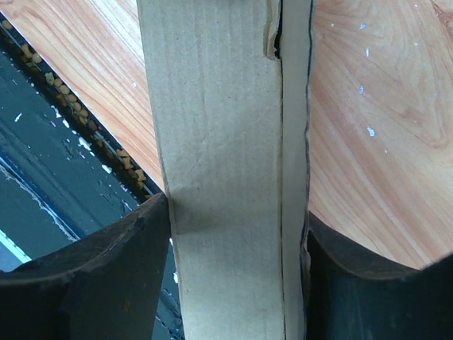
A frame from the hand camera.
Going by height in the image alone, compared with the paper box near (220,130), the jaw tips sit lower.
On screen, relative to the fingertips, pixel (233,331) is lower.
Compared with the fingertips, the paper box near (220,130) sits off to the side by 0.1 centimeters to the left.
